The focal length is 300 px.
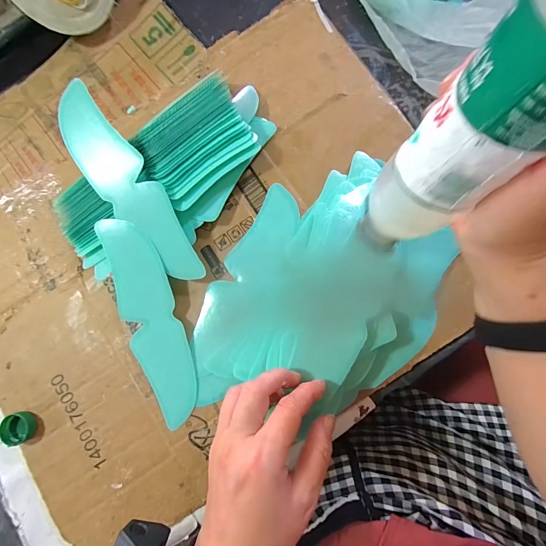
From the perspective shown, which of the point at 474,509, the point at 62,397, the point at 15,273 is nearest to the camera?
the point at 474,509

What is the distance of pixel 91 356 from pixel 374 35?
480 millimetres

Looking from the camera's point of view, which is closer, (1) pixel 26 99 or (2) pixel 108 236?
(2) pixel 108 236

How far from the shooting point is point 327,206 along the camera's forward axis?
0.298 meters

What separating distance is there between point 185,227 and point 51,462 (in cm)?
28.5

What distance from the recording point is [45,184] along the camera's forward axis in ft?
1.234

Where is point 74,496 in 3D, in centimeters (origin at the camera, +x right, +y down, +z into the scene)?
(-20.3, 22.9, 30.7)

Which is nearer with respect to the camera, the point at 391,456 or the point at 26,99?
the point at 391,456

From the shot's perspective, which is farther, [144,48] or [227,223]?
[144,48]

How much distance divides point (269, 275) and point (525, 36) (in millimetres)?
244

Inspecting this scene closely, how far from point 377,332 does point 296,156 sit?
0.201m

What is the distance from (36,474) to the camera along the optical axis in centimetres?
32.0

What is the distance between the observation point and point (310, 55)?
35.7 centimetres

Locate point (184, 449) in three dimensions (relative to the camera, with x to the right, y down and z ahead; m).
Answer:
(-0.090, 0.180, 0.307)

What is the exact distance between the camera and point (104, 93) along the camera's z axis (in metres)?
0.394

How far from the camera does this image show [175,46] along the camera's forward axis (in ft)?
1.279

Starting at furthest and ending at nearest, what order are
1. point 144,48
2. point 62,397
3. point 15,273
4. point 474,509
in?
point 144,48
point 15,273
point 62,397
point 474,509

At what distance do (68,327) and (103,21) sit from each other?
373mm

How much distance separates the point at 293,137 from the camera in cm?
33.4

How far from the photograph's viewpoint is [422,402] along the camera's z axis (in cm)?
40.6

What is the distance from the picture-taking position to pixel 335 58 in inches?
14.01

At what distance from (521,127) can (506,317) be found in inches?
5.20

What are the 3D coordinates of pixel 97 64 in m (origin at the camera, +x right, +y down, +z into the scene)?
(-0.222, -0.263, 0.402)
